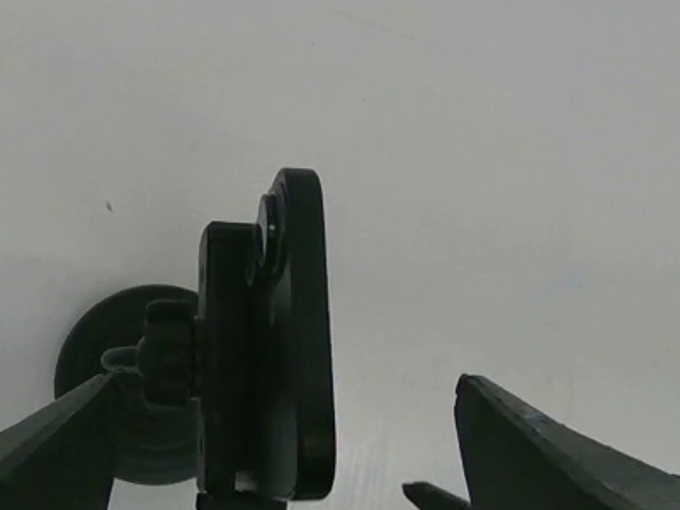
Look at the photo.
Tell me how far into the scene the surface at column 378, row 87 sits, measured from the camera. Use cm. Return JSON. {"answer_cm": 45.6}
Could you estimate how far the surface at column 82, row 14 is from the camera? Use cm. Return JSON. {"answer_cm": 40.7}
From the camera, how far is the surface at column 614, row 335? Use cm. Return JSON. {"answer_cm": 46.6}
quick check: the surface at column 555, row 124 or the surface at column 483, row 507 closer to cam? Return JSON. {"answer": "surface at column 483, row 507"}
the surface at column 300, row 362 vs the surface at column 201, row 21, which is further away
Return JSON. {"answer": "surface at column 201, row 21"}
